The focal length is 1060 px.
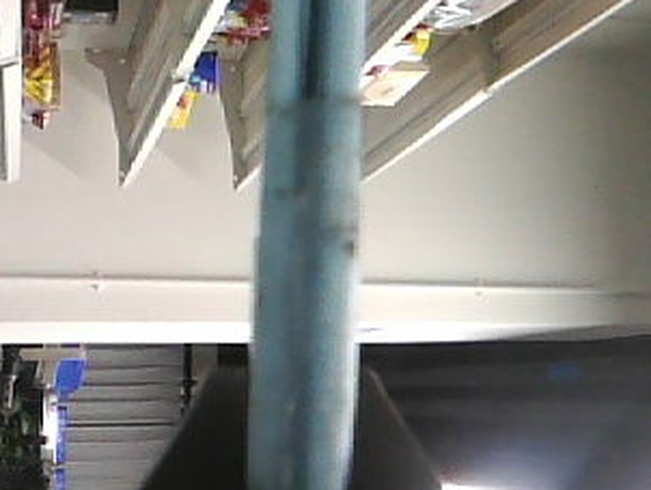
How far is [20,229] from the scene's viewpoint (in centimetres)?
272.2

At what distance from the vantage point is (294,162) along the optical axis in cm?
10.0

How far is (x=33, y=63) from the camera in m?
1.95

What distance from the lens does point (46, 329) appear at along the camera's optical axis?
284.7cm

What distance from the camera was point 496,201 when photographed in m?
3.12

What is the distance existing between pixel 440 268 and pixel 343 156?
2955mm

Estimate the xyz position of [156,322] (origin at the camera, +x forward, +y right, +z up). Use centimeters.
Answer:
(280.2, -44.4, -20.3)

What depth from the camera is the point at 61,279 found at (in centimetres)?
273.9

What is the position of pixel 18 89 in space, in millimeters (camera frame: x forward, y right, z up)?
(1882, -550, 278)

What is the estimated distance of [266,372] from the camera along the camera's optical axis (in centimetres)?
10.4

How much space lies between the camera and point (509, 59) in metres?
1.94

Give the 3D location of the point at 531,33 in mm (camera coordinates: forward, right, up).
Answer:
(1861, 360, 371)

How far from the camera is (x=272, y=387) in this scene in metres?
0.10
